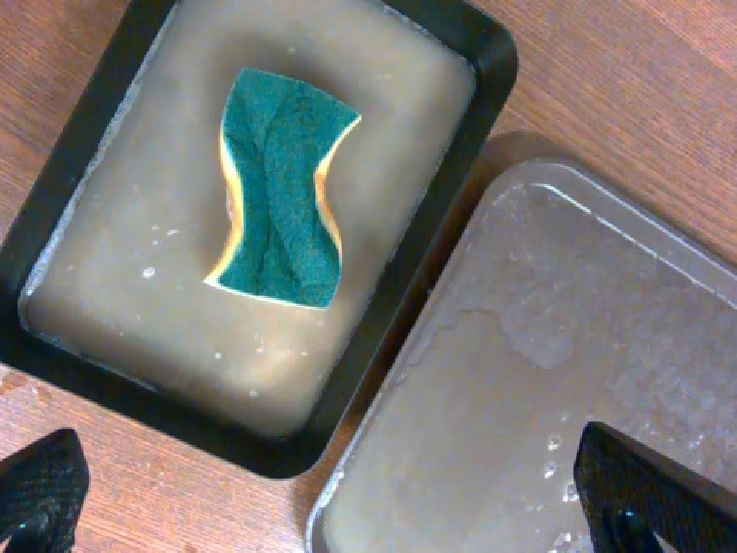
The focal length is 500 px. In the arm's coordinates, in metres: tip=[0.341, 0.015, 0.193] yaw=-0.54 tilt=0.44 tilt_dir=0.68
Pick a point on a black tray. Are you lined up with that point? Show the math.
Black tray: pixel (369, 331)
Where the gripper would land: (276, 320)
Error right in the picture ≈ 0.053 m
Error up in the picture ≈ -0.005 m
Picture right, in the arm's axes = (cos(yaw), sin(yaw)) = (cos(-0.54), sin(-0.54)) = (0.858, -0.514)
Picture up, in the arm's axes = (-sin(yaw), cos(yaw)) = (0.514, 0.858)
Move = error right * picture right + error up * picture up = 0.053 * (0.858, -0.514) + (-0.005) * (0.514, 0.858) = (0.043, -0.032) m
Goal = tip + move = (0.341, 0.015) + (0.043, -0.032) = (0.384, -0.017) m
Distance to move = sqrt(0.043^2 + (-0.032)^2) = 0.054 m
Lined up (within 0.02 m)? 0.054 >= 0.02, so no
